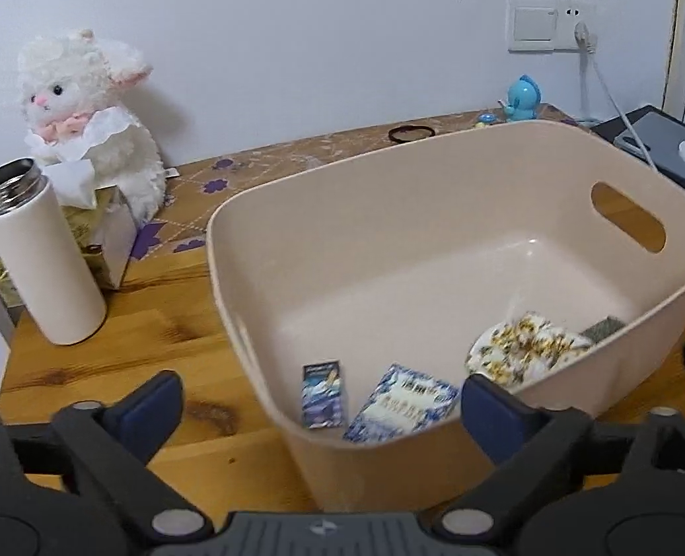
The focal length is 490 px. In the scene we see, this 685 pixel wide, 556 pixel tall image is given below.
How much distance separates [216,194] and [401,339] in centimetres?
30.4

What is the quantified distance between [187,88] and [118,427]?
0.554m

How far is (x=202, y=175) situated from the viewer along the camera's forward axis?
59.0 cm

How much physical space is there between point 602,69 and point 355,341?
0.684 metres

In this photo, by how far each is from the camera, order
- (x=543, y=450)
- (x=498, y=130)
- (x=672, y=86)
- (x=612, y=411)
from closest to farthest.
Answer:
(x=543, y=450), (x=612, y=411), (x=498, y=130), (x=672, y=86)

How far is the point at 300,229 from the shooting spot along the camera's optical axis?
1.127ft

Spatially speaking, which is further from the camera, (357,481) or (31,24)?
(31,24)

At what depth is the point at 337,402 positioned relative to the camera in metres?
0.293

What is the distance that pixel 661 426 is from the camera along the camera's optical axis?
0.271ft

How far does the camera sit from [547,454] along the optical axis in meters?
0.079

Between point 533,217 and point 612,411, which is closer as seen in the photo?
point 612,411

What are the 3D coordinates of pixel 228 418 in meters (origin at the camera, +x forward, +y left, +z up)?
(0.320, 0.077, -0.096)

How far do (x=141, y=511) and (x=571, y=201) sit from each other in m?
0.404

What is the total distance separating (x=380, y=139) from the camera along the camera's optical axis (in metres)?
0.631

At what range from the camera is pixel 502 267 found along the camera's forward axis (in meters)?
0.405

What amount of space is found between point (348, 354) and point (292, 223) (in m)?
0.102

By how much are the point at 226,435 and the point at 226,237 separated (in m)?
0.130

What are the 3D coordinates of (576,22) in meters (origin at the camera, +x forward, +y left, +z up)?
(0.634, -0.370, 0.395)

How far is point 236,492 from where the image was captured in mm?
277

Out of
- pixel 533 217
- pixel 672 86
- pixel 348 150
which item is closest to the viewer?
pixel 533 217

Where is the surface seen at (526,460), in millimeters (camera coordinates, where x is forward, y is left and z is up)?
(78, -32, -32)

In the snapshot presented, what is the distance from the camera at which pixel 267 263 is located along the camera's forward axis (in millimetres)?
346
